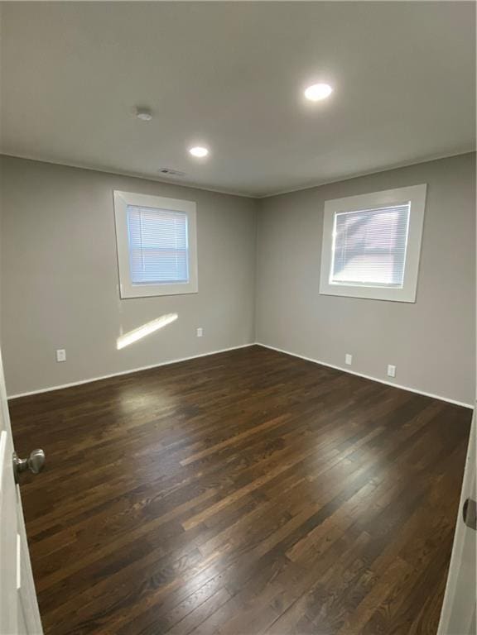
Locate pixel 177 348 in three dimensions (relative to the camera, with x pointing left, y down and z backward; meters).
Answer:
(0.85, 0.43, -4.18)

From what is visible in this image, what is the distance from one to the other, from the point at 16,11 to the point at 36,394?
3.06m

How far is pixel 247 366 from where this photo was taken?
13.2 feet

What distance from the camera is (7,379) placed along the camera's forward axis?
2.96 metres

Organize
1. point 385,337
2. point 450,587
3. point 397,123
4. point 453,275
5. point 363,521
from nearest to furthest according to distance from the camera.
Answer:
point 450,587, point 363,521, point 397,123, point 453,275, point 385,337

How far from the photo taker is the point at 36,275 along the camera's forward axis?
3.00 meters

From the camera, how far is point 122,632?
1.14 metres

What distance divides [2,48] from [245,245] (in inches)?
138

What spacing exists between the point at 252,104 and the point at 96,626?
2.71m

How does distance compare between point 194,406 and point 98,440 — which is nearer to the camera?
point 98,440

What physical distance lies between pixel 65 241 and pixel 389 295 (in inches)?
139

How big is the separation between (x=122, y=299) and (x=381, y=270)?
303 cm

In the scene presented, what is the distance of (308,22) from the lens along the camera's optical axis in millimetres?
1232

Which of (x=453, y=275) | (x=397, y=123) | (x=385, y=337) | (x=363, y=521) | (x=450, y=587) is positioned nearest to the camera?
(x=450, y=587)

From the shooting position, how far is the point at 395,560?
4.68 ft

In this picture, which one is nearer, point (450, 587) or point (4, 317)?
point (450, 587)

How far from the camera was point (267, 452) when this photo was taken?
87.0 inches

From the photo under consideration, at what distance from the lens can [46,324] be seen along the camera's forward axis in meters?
3.12

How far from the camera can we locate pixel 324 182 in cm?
371

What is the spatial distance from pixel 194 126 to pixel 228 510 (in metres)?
2.55

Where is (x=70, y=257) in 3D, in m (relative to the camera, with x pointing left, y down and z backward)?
(1.78, -0.64, -3.18)

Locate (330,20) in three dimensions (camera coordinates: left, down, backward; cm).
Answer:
(-37, -122, -122)

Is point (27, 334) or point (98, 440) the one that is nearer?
point (98, 440)
